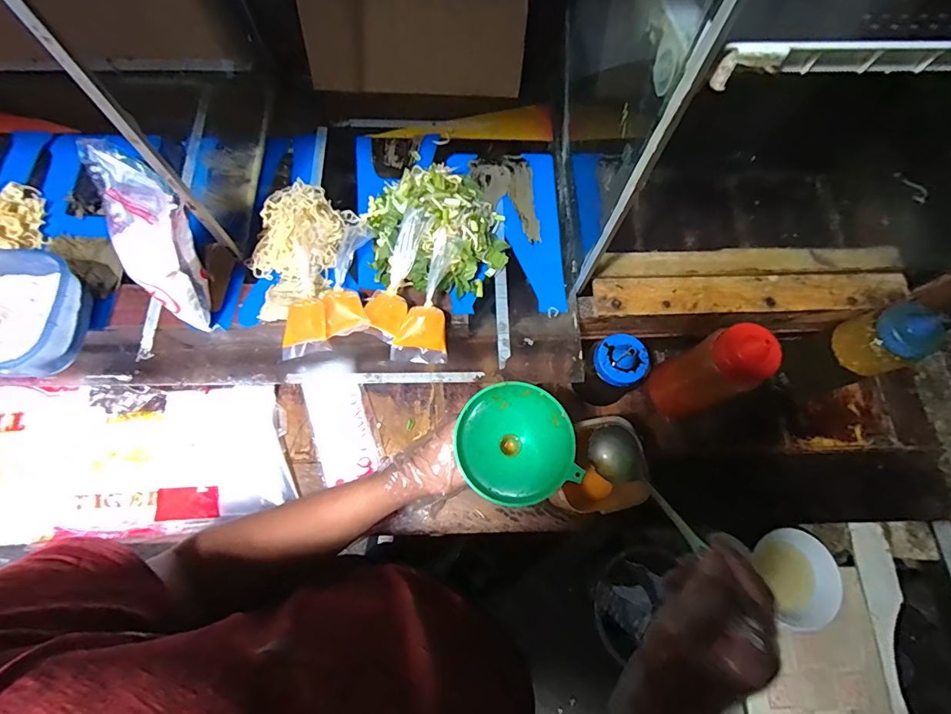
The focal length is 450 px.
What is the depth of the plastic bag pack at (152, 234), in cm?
42.3
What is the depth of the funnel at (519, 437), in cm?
46.9
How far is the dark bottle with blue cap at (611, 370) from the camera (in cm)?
55.7
